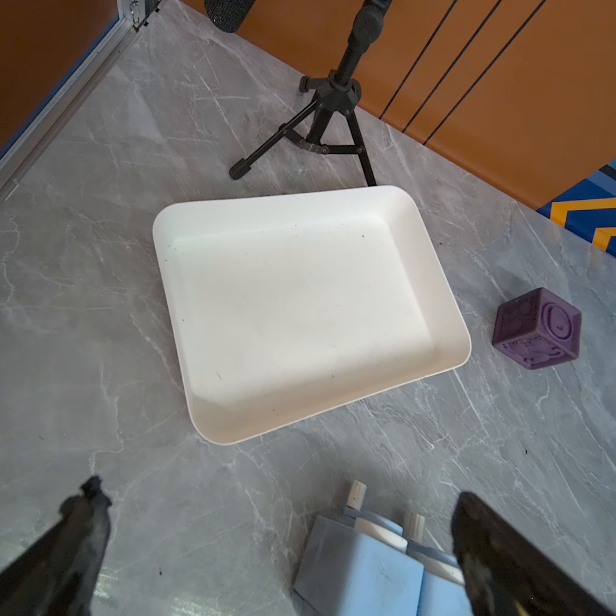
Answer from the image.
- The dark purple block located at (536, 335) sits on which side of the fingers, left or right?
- Right.
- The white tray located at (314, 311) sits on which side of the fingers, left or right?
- Right.
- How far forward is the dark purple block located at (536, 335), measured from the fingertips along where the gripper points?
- ~25.2 centimeters.
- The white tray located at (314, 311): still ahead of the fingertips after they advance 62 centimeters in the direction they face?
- No.
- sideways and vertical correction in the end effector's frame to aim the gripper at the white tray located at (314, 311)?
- Right by 2.8 centimeters, down by 6.9 centimeters.
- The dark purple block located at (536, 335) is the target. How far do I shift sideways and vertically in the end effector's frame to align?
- Right by 25.7 centimeters, down by 9.6 centimeters.
